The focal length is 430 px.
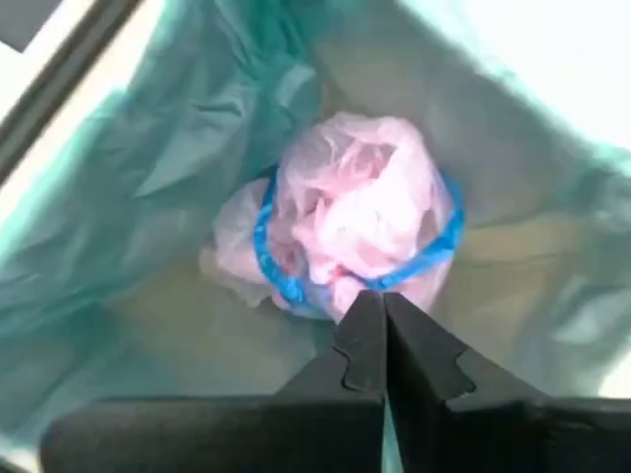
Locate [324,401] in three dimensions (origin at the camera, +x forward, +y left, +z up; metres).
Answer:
(0.035, -0.001, -0.014)

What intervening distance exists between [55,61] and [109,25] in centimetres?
4.9

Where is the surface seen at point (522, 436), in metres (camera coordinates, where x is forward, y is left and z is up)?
(0.038, -0.020, -0.019)

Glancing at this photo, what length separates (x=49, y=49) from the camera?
0.339m

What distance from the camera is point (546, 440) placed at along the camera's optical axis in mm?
35

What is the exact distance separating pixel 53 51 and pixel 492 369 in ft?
1.283

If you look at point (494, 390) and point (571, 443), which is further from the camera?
point (494, 390)

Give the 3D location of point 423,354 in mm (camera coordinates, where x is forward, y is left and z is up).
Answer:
(70, -18, -20)

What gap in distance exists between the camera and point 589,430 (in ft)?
0.110

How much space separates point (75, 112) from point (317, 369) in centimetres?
36.9

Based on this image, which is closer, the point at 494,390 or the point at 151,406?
the point at 151,406

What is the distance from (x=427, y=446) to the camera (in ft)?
0.218

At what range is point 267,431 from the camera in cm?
3.5

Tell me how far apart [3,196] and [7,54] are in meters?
0.254

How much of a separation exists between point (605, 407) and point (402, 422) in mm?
53

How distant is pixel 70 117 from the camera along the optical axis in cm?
35.6

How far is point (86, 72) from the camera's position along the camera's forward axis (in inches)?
13.95

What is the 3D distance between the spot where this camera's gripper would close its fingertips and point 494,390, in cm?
5.1

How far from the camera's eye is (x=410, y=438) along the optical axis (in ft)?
0.250

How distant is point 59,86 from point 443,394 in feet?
1.259

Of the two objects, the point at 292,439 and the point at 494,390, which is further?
the point at 494,390

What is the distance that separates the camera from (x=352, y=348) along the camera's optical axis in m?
0.073

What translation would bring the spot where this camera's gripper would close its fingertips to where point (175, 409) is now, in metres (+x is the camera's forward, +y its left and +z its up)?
(-0.073, 0.030, 0.006)
